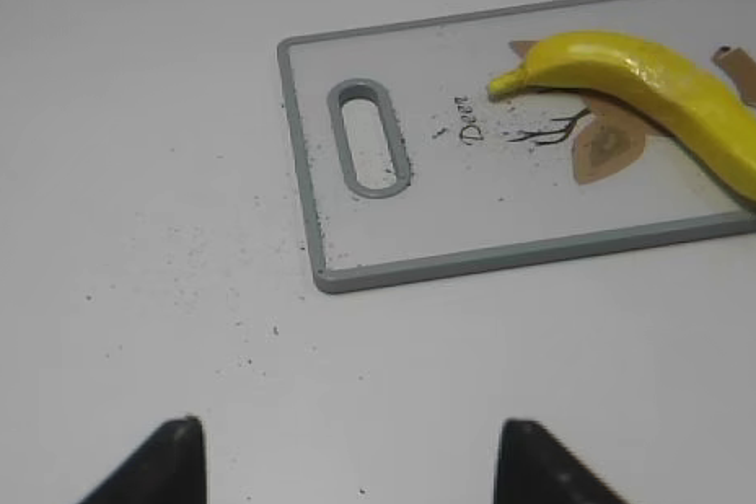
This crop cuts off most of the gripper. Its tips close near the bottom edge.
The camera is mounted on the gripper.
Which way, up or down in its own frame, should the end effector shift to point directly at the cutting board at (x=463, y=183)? down
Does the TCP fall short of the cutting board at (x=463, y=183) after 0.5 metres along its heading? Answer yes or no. no
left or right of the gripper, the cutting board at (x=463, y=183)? right
